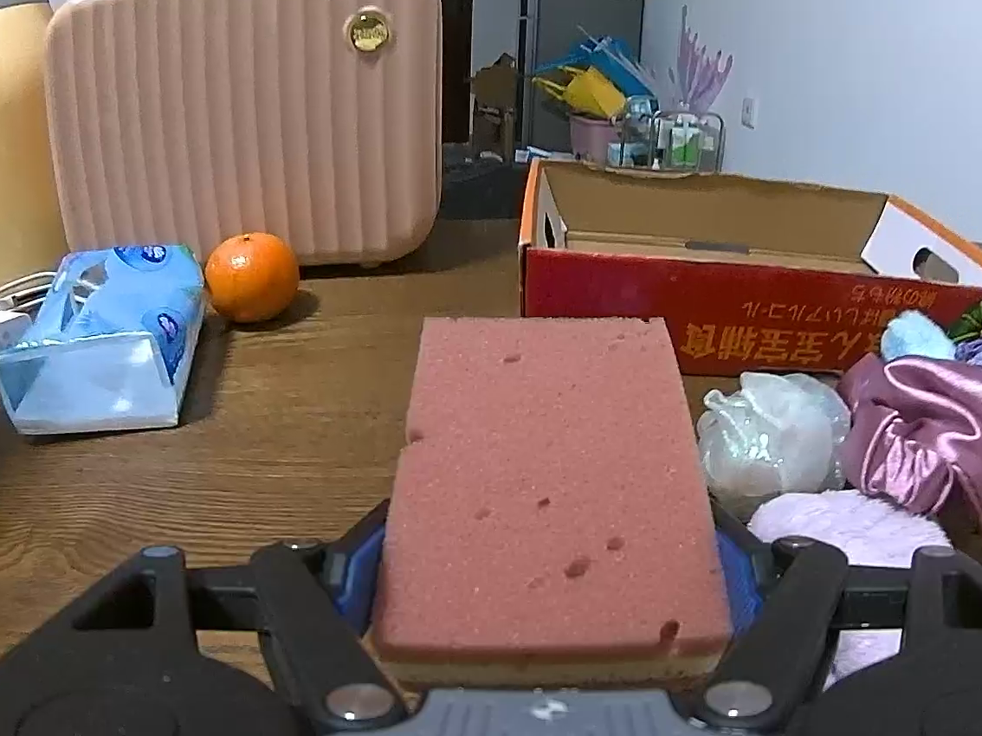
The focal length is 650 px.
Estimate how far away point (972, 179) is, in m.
0.931
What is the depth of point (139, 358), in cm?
26.0
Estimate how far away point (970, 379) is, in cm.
19.6
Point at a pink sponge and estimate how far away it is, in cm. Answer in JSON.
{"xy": [552, 478], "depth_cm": 13.1}
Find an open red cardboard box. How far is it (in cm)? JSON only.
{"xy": [729, 305], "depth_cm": 32.7}
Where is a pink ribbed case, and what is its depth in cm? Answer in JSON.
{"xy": [244, 106], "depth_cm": 37.3}
